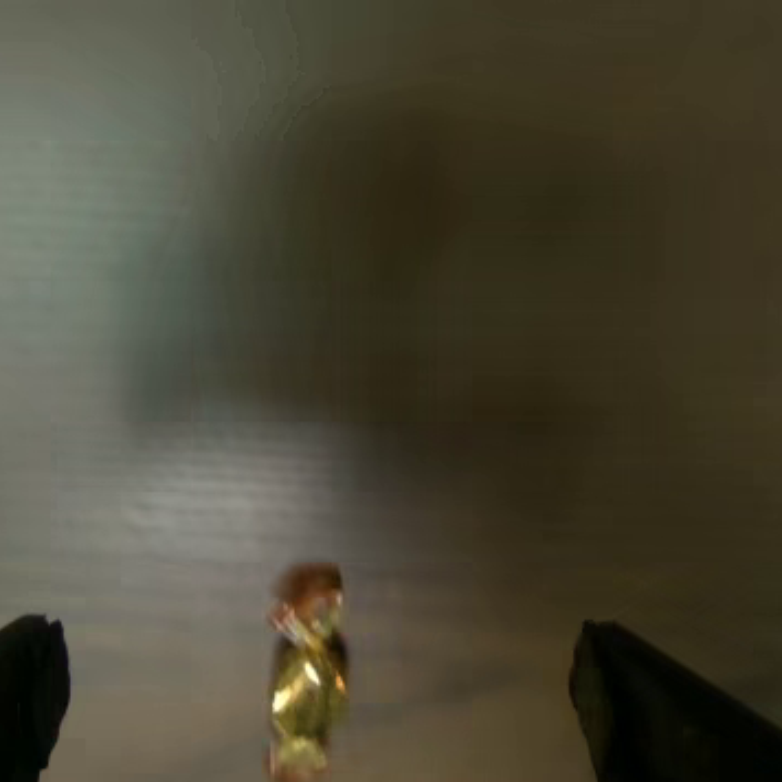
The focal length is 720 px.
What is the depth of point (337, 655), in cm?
25.5
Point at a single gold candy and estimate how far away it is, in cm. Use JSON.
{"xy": [306, 686], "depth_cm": 25.6}
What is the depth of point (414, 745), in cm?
26.0
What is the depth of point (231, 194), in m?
0.235
